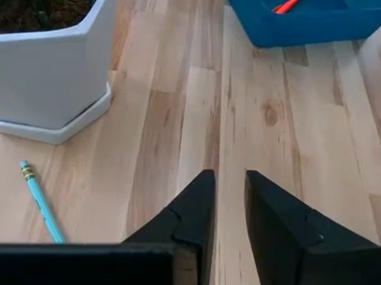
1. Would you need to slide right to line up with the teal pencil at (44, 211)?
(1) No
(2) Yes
(1)
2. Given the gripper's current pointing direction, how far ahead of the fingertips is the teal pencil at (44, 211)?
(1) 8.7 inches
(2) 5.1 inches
(2)
